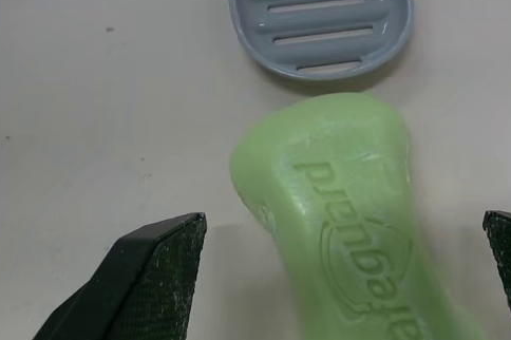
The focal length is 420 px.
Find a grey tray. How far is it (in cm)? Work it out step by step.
Location: (322, 10)
Edge pixels: (231, 11), (412, 11)
Span in pixels = 412 - 231 = 181 px
True span ≈ 5.6 cm
Depth = focal length · true span / span in pixels = 420 · 5.6 / 181 = 13.0 cm
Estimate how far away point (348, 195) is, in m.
0.095
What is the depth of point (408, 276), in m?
0.090
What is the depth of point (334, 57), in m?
0.125
